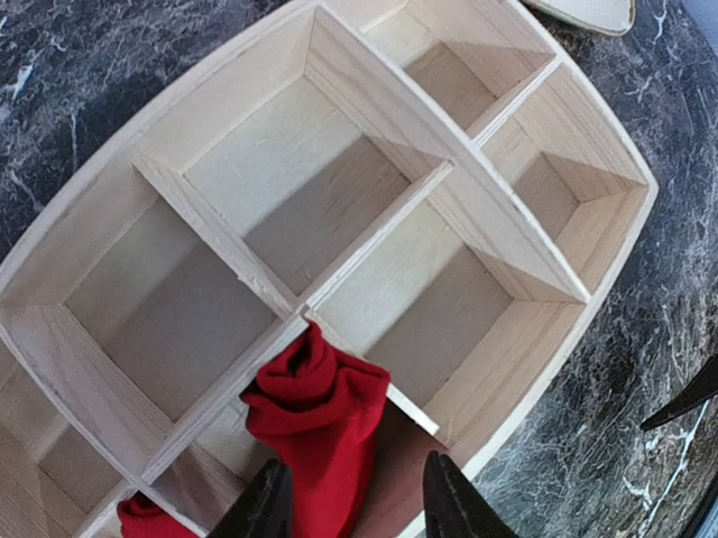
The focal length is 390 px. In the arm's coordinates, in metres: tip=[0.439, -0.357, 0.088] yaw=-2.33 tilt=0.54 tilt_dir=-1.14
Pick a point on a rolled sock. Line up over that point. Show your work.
Rolled sock: at (315, 413)
Going straight down, the gripper lands at: (339, 440)
Error right in the picture: about -0.007 m
Error up in the picture: about 0.011 m
Picture right, in the arm's axes = (cos(yaw), sin(yaw)) = (cos(-2.33), sin(-2.33)) = (-0.688, -0.725)
Picture up, in the arm's axes = (-sin(yaw), cos(yaw)) = (0.725, -0.688)
Move = error right * picture right + error up * picture up = -0.007 * (-0.688, -0.725) + 0.011 * (0.725, -0.688) = (0.013, -0.002) m
New position = tip + move = (0.439, -0.357) + (0.013, -0.002) = (0.452, -0.359) m
Distance to move = sqrt(0.013^2 + (-0.002)^2) = 0.013 m
Lined up already (within 0.02 m)? 0.013 < 0.02, so yes
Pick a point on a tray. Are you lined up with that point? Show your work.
Tray: at (493, 241)
Going straight down, the gripper lands at: (339, 440)
Error right in the picture: about 0.069 m
Error up in the picture: about 0.068 m
Picture right, in the arm's axes = (cos(yaw), sin(yaw)) = (cos(-2.33), sin(-2.33)) = (-0.688, -0.725)
Picture up, in the arm's axes = (-sin(yaw), cos(yaw)) = (0.725, -0.688)
Move = error right * picture right + error up * picture up = 0.069 * (-0.688, -0.725) + 0.068 * (0.725, -0.688) = (0.002, -0.097) m
New position = tip + move = (0.439, -0.357) + (0.002, -0.097) = (0.441, -0.454) m
Distance to move = sqrt(0.002^2 + (-0.097)^2) = 0.097 m
Lined up (within 0.02 m)? 0.097 >= 0.02, so no
